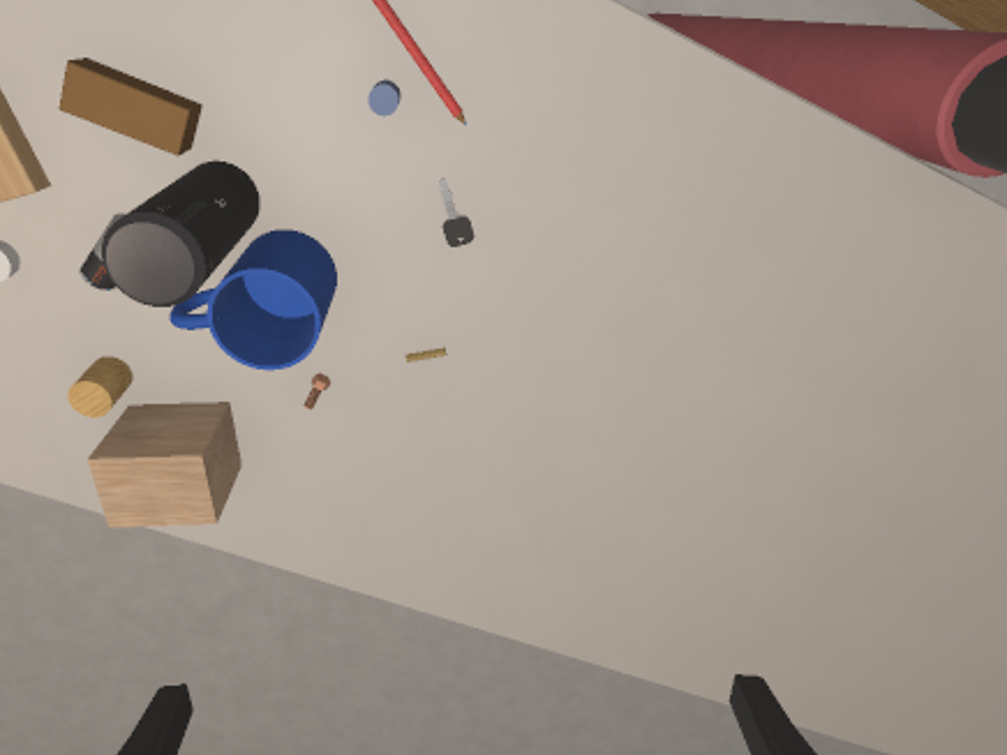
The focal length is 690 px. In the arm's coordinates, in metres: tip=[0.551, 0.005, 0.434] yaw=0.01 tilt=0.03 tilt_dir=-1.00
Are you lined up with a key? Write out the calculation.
Key: pixel (456, 220)
Spot straight below the gripper: (444, 154)
Offset right in the image ≈ 0.008 m
Offset up in the image ≈ -0.046 m
Image right, in the arm's axes = (cos(yaw), sin(yaw)) = (cos(0.01), sin(0.01)) = (1.000, 0.010)
Image up, in the arm's axes = (-sin(yaw), cos(yaw)) = (-0.010, 1.000)
Move = offset right × image right + offset up × image up = 0.008 × (1.000, 0.010) + (-0.046) × (-0.010, 1.000) = (0.008, -0.046) m
New position = tip + move = (0.551, 0.005) + (0.008, -0.046) = (0.559, -0.041) m
Distance to move = √(0.008² + (-0.046)²) = 0.047 m
Lined up (within 0.02 m)? 0.047 ≥ 0.02, so no
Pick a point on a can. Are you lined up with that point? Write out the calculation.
Can: pixel (181, 234)
Spot straight below the gripper: (444, 154)
Offset right in the image ≈ -0.137 m
Offset up in the image ≈ -0.013 m
Image right, in the arm's axes = (cos(yaw), sin(yaw)) = (cos(0.01), sin(0.01)) = (1.000, 0.010)
Image up, in the arm's axes = (-sin(yaw), cos(yaw)) = (-0.010, 1.000)
Move = offset right × image right + offset up × image up = -0.137 × (1.000, 0.010) + (-0.013) × (-0.010, 1.000) = (-0.137, -0.014) m
New position = tip + move = (0.551, 0.005) + (-0.137, -0.014) = (0.414, -0.009) m
Distance to move = √((-0.137)² + (-0.014)²) = 0.138 m
Lined up (within 0.02 m)? 0.138 ≥ 0.02, so no
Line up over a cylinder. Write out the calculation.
Cylinder: pixel (384, 98)
Spot straight below the gripper: (444, 154)
Offset right in the image ≈ -0.037 m
Offset up in the image ≈ 0.040 m
Image right, in the arm's axes = (cos(yaw), sin(yaw)) = (cos(0.01), sin(0.01)) = (1.000, 0.010)
Image up, in the arm's axes = (-sin(yaw), cos(yaw)) = (-0.010, 1.000)
Move = offset right × image right + offset up × image up = -0.037 × (1.000, 0.010) + 0.040 × (-0.010, 1.000) = (-0.037, 0.040) m
New position = tip + move = (0.551, 0.005) + (-0.037, 0.040) = (0.514, 0.045) m
Distance to move = √((-0.037)² + 0.040²) = 0.054 m
Lined up before moving (within 0.02 m)? 0.054 ≥ 0.02, so no
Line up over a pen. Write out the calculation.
Pen: pixel (398, 26)
Spot straight below the gripper: (444, 154)
Offset right in the image ≈ -0.027 m
Offset up in the image ≈ 0.080 m
Image right, in the arm's axes = (cos(yaw), sin(yaw)) = (cos(0.01), sin(0.01)) = (1.000, 0.010)
Image up, in the arm's axes = (-sin(yaw), cos(yaw)) = (-0.010, 1.000)
Move = offset right × image right + offset up × image up = -0.027 × (1.000, 0.010) + 0.080 × (-0.010, 1.000) = (-0.028, 0.080) m
New position = tip + move = (0.551, 0.005) + (-0.028, 0.080) = (0.523, 0.085) m
Distance to move = √((-0.028)² + 0.080²) = 0.085 m
Lined up before moving (within 0.02 m)? 0.085 ≥ 0.02, so no
